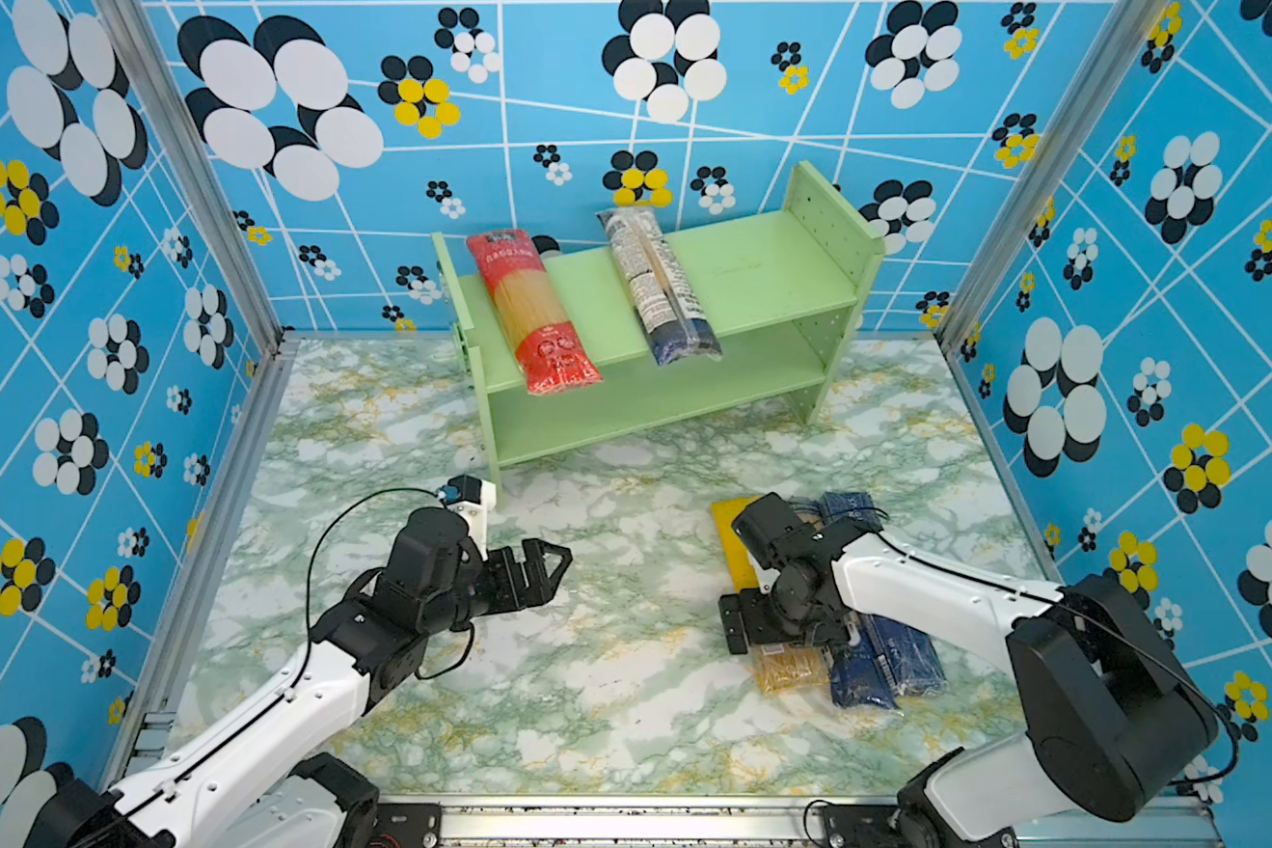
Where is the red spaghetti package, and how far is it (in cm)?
(554, 354), 76.8 cm
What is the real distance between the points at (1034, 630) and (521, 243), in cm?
67.7
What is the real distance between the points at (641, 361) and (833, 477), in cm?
40.6
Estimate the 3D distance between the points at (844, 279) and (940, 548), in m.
0.395
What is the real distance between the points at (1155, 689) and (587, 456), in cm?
71.2
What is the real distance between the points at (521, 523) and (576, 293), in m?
0.333
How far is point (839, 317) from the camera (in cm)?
90.6
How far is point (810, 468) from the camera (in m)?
1.053
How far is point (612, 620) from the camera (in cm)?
91.0
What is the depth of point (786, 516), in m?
0.745
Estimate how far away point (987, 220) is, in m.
1.084
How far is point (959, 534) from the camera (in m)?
0.982
